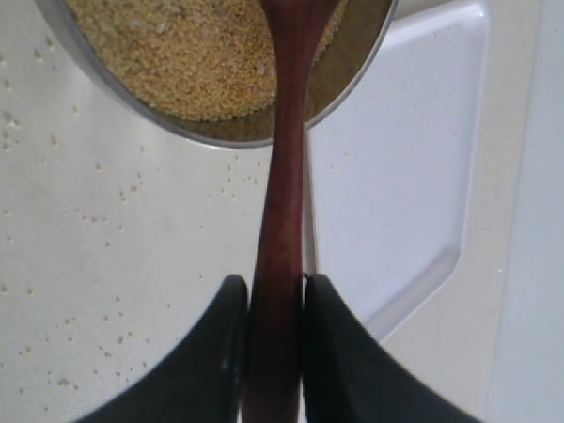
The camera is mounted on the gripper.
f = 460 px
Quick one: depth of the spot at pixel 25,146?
The spot at pixel 25,146 sits about 6.8 inches away.
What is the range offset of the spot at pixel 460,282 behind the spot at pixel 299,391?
Looks like 16.4 inches.
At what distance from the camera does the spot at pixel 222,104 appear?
I'd say 6.5 inches.
